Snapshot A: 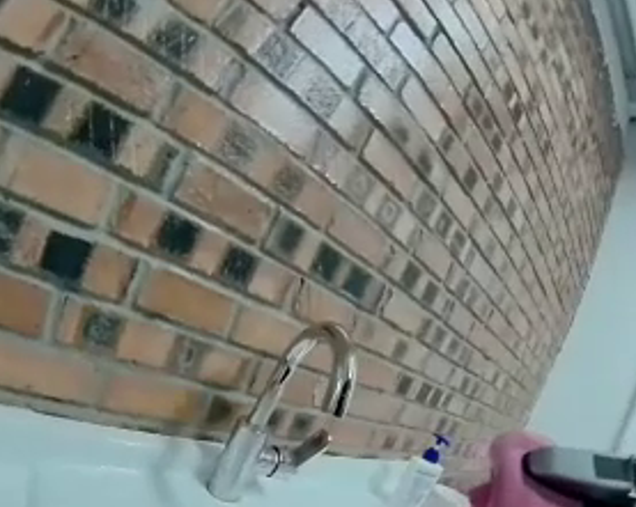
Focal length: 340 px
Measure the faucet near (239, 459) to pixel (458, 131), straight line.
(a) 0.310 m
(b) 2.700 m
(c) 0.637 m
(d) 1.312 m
c
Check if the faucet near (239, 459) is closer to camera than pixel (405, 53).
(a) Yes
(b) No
a
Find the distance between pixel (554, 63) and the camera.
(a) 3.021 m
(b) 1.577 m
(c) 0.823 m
c
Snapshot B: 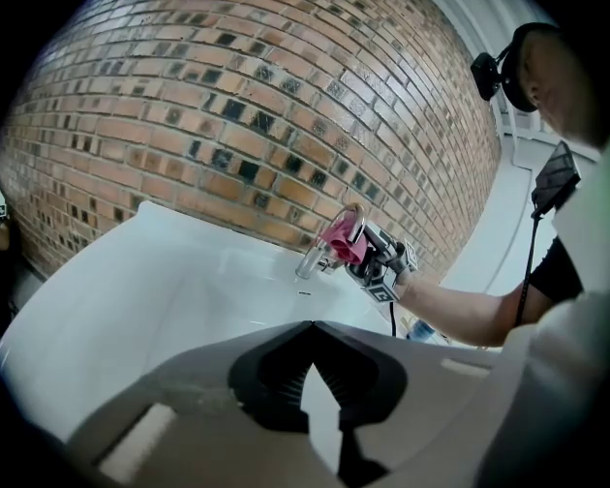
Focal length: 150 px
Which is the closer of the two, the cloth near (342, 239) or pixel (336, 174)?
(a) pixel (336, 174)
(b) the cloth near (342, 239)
b
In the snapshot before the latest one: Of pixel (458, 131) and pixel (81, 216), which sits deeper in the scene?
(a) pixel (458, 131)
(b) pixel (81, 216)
a
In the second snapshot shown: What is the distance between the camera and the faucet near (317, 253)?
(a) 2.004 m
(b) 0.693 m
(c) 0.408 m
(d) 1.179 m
c
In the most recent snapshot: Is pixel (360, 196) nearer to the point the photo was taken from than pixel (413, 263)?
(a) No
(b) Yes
a
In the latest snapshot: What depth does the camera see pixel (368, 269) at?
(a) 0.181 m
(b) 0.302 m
b
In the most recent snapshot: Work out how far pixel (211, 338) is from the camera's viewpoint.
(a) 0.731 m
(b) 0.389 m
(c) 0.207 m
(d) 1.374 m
c
